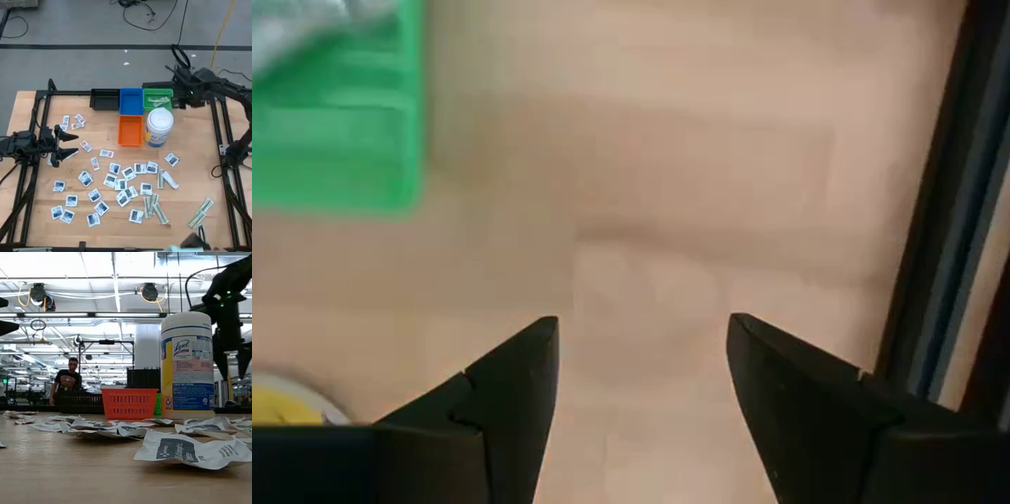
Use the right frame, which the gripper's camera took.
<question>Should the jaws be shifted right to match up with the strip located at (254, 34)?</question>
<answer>no</answer>
